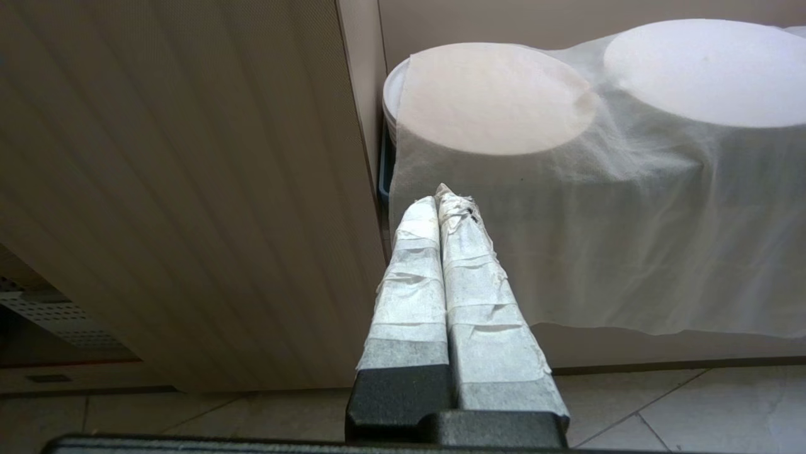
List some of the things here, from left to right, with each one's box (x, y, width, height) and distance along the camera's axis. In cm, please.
1. beige corrugated panel: [0, 0, 383, 390], 37.4 cm
2. white perforated basket: [0, 291, 125, 57], 66.2 cm
3. white round container: [383, 58, 26, 85], 48.7 cm
4. sheer white cloth: [390, 20, 416, 317], 40.8 cm
5. white round container: [603, 19, 203, 109], 44.9 cm

